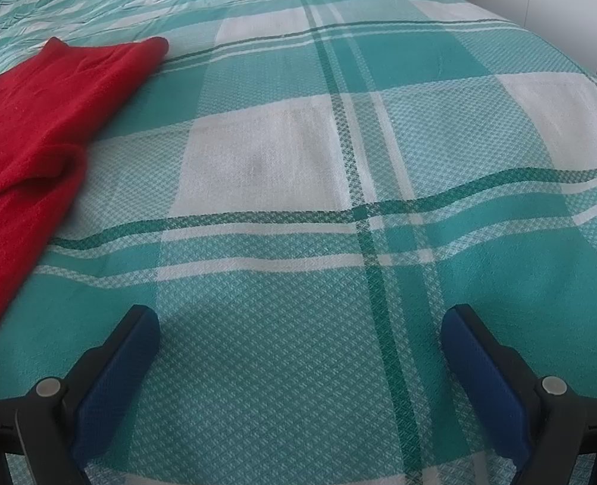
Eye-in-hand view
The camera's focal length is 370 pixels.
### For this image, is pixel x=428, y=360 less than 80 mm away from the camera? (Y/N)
N

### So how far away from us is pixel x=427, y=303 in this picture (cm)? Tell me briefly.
From where the picture was taken, pixel x=427, y=303 is about 11.0 cm away.

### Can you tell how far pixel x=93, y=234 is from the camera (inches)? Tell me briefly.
In this image, the depth of pixel x=93, y=234 is roughly 5.6 in.

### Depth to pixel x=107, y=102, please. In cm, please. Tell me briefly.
Pixel x=107, y=102 is at a depth of 19.2 cm.

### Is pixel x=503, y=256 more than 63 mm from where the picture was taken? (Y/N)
Y

